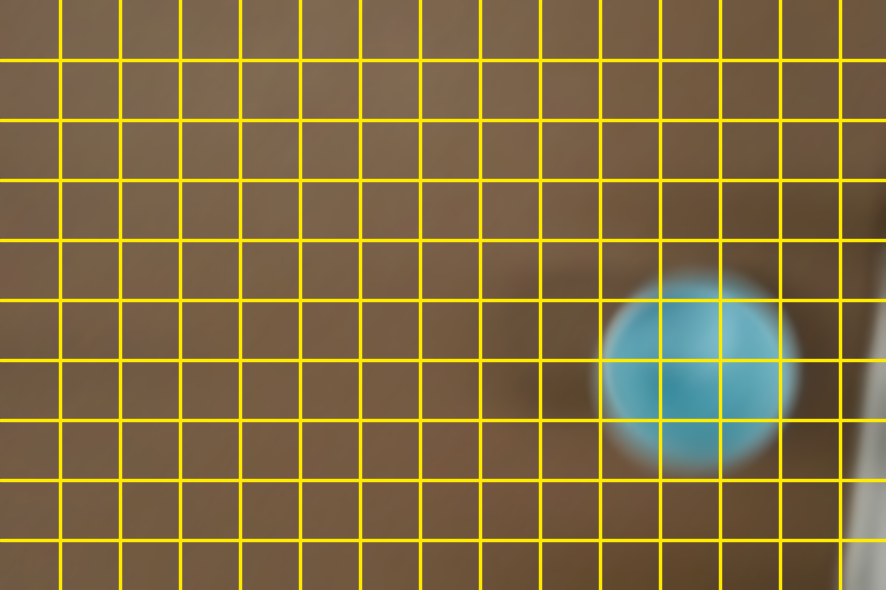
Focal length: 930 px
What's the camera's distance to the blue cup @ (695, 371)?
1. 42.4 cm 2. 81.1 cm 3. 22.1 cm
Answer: 1
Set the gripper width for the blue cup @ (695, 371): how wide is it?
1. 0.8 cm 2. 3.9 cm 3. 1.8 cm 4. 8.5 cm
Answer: 4
